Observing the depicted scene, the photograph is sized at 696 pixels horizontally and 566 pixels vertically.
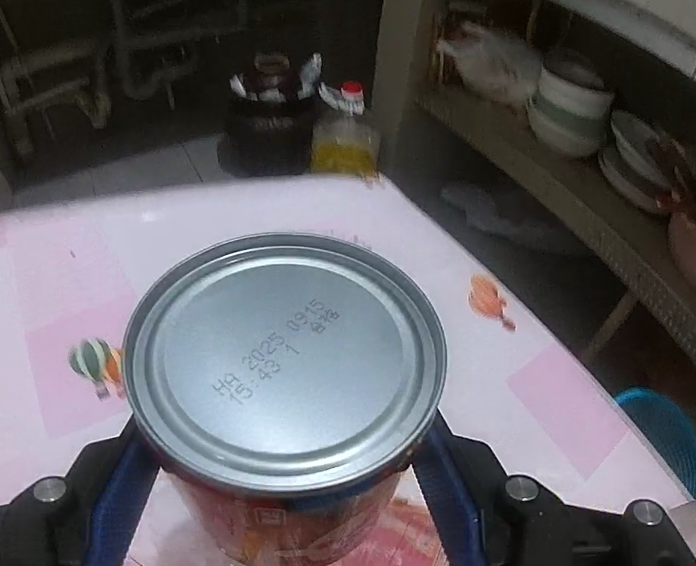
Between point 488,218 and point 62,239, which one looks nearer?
point 62,239

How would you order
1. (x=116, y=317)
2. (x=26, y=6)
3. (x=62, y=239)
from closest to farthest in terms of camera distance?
(x=116, y=317), (x=62, y=239), (x=26, y=6)

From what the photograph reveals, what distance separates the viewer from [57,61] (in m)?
1.049

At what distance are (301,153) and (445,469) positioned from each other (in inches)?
44.26

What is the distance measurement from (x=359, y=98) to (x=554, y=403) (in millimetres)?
816

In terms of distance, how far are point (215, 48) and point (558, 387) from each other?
4.205 ft

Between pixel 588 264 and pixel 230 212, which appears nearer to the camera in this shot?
pixel 230 212

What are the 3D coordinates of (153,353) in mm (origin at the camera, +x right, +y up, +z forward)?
(-41, -15, 90)

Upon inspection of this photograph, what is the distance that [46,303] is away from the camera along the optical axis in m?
0.298

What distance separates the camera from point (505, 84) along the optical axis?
2.858 feet

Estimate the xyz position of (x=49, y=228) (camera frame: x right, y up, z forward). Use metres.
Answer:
(-0.268, 0.050, 0.351)

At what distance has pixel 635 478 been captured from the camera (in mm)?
270

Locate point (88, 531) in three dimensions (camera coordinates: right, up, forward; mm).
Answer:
(-45, -45, 64)

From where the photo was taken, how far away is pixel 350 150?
1.024 metres

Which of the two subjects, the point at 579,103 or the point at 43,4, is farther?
the point at 43,4

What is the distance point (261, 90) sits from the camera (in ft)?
3.423

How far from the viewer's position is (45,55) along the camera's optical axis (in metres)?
1.016

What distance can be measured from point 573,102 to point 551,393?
0.638 meters

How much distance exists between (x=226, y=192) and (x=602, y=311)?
1.003 metres

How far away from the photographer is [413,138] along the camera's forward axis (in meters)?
1.072

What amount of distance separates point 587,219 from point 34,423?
31.78 inches

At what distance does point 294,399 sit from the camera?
0.088 meters

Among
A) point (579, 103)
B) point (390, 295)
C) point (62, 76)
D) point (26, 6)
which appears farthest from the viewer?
point (62, 76)
